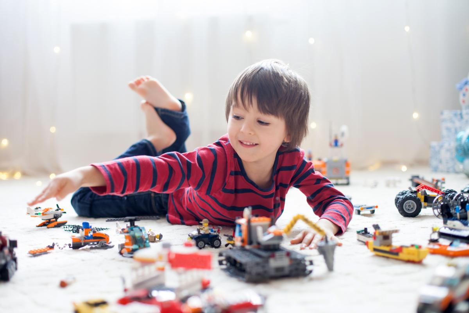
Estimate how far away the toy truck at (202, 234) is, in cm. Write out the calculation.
Edge pixels: (188, 237), (221, 237)
Real span: about 7.2 cm
Apparent span = 221 - 188 = 33 px
Focal length: about 440 px
Depth = focal length * real span / apparent span = 440 * 7.2 / 33 = 96.0 cm
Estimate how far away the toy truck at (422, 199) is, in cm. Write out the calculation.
Edge pixels: (404, 216), (450, 189)
Real span: about 15.8 cm
Apparent span = sqrt((450 - 404)^2 + (216 - 189)^2) = 53 px
Depth = focal length * real span / apparent span = 440 * 15.8 / 53 = 131.2 cm
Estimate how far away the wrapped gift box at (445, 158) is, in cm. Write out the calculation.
Edge pixels: (444, 140), (444, 172)
Real span: about 17.6 cm
Apparent span = 172 - 140 = 32 px
Depth = focal length * real span / apparent span = 440 * 17.6 / 32 = 242.0 cm
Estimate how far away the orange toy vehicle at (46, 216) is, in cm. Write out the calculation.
Edge pixels: (27, 214), (65, 211)
Real span: about 10.8 cm
Apparent span = sqrt((65 - 27)^2 + (214 - 211)^2) = 38 px
Depth = focal length * real span / apparent span = 440 * 10.8 / 38 = 125.1 cm
